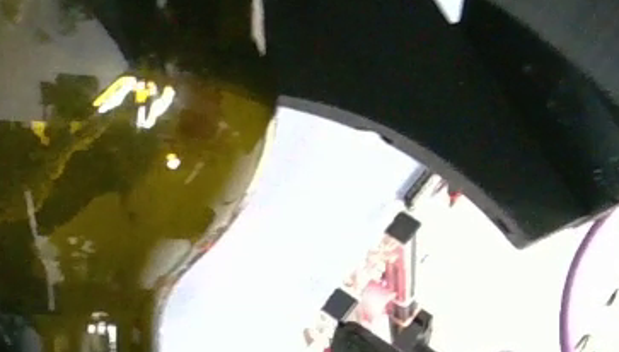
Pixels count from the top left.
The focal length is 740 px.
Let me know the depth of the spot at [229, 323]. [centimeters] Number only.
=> 59.1
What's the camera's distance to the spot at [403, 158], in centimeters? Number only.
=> 72.2
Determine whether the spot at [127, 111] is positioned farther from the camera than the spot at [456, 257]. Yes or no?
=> No
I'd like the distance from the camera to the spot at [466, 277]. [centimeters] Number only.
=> 110.1
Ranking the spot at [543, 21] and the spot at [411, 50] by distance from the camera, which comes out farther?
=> spot at [411, 50]
